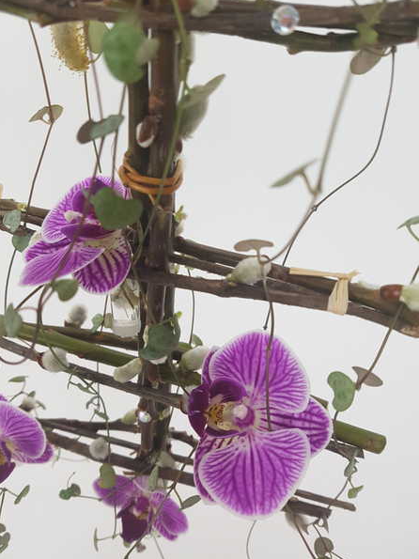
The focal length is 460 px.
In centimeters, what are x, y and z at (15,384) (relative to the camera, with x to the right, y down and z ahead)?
(-27, 15, 64)

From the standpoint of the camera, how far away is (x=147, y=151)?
26 cm

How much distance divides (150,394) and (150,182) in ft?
0.59

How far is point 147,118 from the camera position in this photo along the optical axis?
0.23 meters

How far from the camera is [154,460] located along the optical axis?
17.1 inches

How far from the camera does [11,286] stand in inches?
23.9

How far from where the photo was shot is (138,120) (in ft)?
0.83

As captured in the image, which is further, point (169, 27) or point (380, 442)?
point (380, 442)

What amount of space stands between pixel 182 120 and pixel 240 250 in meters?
0.08

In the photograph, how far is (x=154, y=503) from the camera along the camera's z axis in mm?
446

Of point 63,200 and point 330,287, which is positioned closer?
point 330,287

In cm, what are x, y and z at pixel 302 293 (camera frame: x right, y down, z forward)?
(6, 1, 28)

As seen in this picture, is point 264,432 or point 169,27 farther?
point 264,432

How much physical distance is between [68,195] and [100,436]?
9.1 inches

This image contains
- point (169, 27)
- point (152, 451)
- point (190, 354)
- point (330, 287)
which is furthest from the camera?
point (152, 451)

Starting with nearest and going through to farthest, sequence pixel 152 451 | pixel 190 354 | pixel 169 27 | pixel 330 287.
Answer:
pixel 169 27
pixel 330 287
pixel 190 354
pixel 152 451

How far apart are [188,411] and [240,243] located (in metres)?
0.12

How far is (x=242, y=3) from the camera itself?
0.22 m

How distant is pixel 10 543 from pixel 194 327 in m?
0.40

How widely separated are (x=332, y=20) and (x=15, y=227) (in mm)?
266

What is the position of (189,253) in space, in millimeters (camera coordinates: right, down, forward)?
(-14, -19, 323)

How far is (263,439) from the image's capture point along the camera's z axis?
31 centimetres

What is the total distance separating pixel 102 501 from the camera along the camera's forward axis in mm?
458
